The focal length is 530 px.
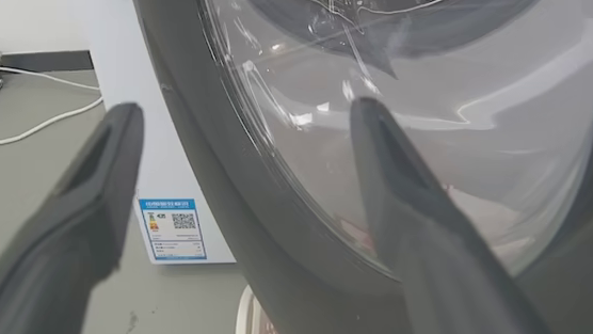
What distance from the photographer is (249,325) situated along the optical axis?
18.59 inches

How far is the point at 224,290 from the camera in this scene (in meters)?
0.702

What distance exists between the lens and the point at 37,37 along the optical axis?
1122mm

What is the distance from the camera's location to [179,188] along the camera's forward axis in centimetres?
61.0

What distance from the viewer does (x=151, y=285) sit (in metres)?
0.715
